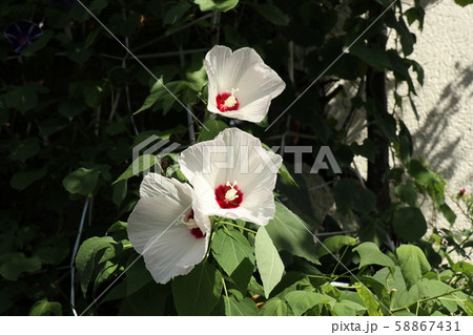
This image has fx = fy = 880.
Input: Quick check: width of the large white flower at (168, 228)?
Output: 0.16 m
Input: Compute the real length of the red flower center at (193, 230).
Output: 0.04 m
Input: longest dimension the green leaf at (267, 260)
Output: 0.11 m
